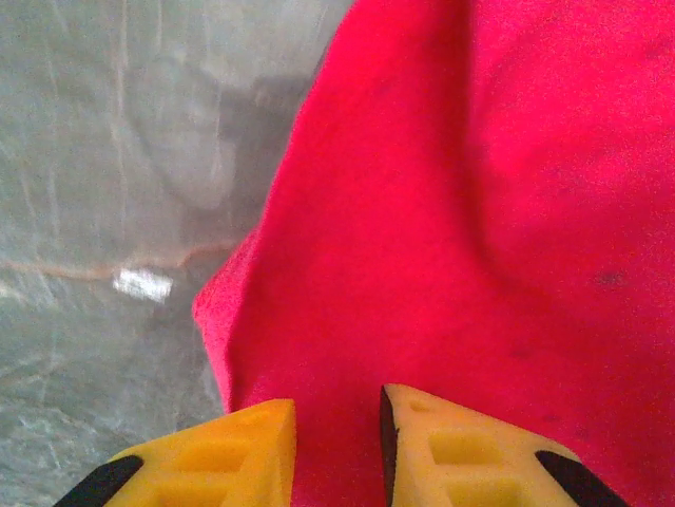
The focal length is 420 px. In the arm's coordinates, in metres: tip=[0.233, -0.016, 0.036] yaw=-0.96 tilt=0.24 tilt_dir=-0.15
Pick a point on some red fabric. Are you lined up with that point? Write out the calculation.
Red fabric: at (462, 242)
Spot straight below the gripper: (325, 359)
Error right in the image ≈ 0.039 m
Error up in the image ≈ 0.030 m
Image right, in the arm's axes = (cos(yaw), sin(yaw)) = (cos(-0.96), sin(-0.96)) = (0.574, -0.819)
Image up, in the arm's axes = (-sin(yaw), cos(yaw)) = (0.819, 0.574)
Move = error right × image right + error up × image up = 0.039 × (0.574, -0.819) + 0.030 × (0.819, 0.574) = (0.047, -0.015) m
Goal = tip + move = (0.233, -0.016) + (0.047, -0.015) = (0.280, -0.031) m
Length of the move = √(0.047² + (-0.015)²) = 0.049 m
Lined up (within 0.02 m)? 0.049 ≥ 0.02, so no
